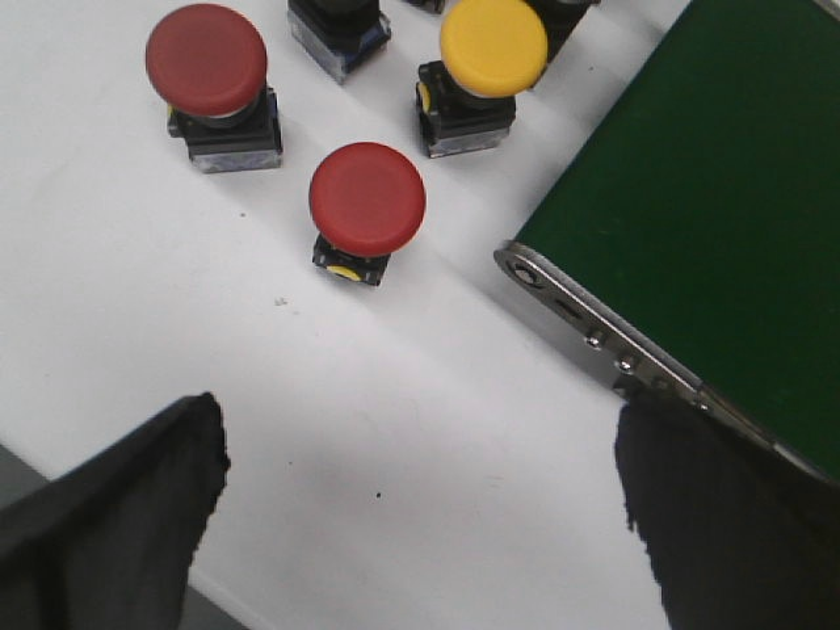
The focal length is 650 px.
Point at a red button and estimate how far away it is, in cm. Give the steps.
Location: (205, 51)
Edge pixels: (146, 60), (265, 60)
Apparent size = 265 - 146 = 119 px
Actual size ≈ 3.7 cm
Depth = focal length · actual size / apparent size = 650 · 3.7 / 119 = 20.2 cm
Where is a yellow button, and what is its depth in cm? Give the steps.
Location: (494, 42)
Edge pixels: (441, 48), (546, 48)
Apparent size = 546 - 441 = 105 px
Actual size ≈ 3.7 cm
Depth = focal length · actual size / apparent size = 650 · 3.7 / 105 = 22.9 cm
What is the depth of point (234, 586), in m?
0.256
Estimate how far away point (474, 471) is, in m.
0.277
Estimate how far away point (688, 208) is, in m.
0.233
